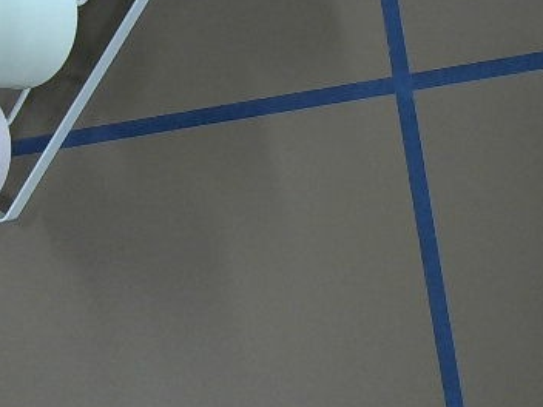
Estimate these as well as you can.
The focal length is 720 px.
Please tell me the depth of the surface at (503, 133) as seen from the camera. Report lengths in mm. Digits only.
401
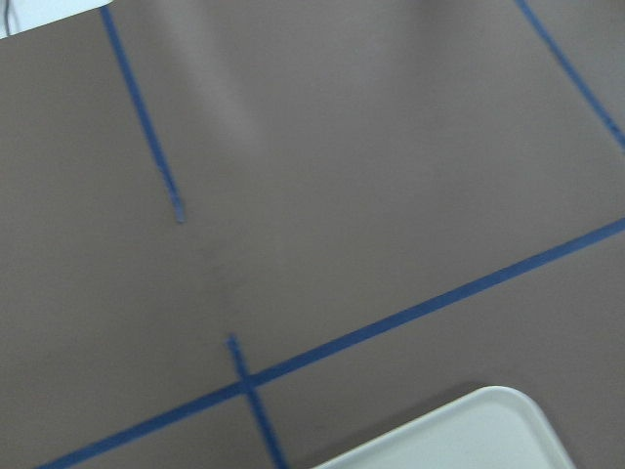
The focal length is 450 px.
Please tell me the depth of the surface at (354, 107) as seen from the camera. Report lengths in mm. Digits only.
426
